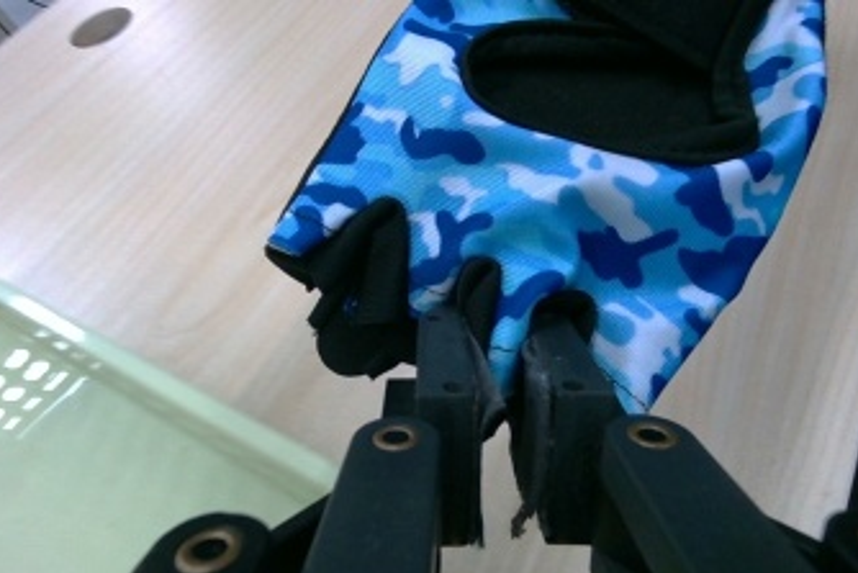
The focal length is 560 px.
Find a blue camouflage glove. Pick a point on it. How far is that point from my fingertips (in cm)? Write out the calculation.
Where the fingertips would meet: pixel (492, 345), depth ~ 11.4 cm
Blue camouflage glove: pixel (563, 152), depth ~ 9.0 cm
Forward = object depth - fingertip depth = 9.0 - 11.4 = -2.4 cm
Right of the fingertips ~ 1.0 cm
Down from the fingertips ~ -3.3 cm
Straight-line distance = sqrt(forward**2 + right**2 + down**2) = sqrt((-2.4)**2 + 1.0**2 + (-3.3)**2) = 4.2 cm
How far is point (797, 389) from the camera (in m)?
0.185
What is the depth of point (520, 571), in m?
0.171
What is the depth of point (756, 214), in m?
0.094
